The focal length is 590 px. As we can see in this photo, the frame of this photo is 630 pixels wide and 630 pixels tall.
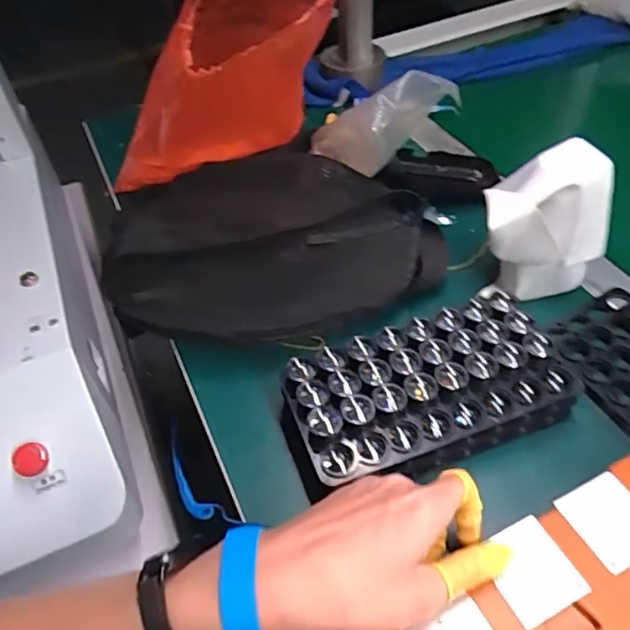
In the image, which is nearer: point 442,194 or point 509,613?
point 509,613

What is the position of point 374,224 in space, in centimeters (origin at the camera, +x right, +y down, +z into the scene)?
(5.4, -8.2, 53.7)

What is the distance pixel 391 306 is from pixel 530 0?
26.96 inches

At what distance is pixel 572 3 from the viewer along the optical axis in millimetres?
912

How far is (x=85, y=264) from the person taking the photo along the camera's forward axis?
2.864ft

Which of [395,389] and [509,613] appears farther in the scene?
[395,389]

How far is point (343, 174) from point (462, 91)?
0.31 metres

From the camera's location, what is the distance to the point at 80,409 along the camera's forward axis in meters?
0.54

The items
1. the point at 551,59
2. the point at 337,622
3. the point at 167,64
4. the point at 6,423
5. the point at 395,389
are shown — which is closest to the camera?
the point at 337,622

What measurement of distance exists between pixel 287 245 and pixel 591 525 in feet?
1.07

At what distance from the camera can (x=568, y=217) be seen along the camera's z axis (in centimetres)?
45.3

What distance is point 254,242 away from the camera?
0.54 meters

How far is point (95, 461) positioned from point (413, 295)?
327 mm

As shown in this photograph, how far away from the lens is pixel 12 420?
0.53m

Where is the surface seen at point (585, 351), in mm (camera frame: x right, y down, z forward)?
(213, 29, 462)

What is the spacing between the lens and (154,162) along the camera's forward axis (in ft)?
1.86

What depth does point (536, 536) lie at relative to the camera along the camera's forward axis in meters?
0.34

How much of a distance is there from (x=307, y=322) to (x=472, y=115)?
519 mm

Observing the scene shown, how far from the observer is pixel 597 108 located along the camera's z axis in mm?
867

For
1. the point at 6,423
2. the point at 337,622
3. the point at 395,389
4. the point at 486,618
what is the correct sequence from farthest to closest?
the point at 6,423
the point at 395,389
the point at 486,618
the point at 337,622

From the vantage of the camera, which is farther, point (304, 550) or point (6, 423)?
point (6, 423)

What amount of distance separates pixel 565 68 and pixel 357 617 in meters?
0.78

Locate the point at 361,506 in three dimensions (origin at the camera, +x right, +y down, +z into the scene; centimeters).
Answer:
(2.5, 10.4, 31.7)
